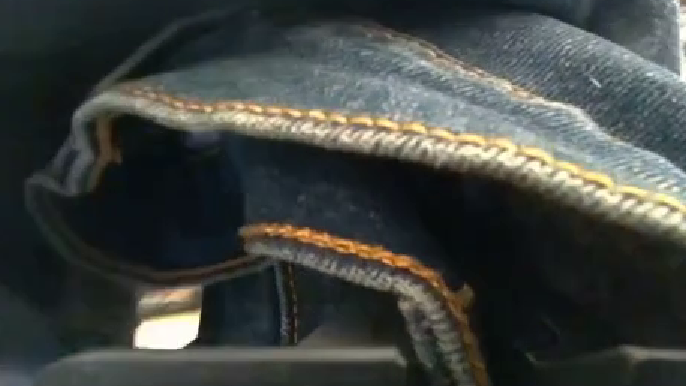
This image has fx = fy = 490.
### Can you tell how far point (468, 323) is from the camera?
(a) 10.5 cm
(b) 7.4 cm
b

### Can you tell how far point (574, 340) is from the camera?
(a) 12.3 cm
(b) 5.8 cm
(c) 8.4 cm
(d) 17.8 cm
b

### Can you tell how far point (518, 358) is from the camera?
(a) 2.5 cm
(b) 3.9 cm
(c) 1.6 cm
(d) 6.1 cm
d

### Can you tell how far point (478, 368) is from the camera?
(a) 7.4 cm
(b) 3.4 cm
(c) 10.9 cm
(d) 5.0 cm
a

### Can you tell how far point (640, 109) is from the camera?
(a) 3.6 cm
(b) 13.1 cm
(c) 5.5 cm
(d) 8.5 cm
d

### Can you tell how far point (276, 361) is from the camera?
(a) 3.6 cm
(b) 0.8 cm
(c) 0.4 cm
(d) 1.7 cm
a

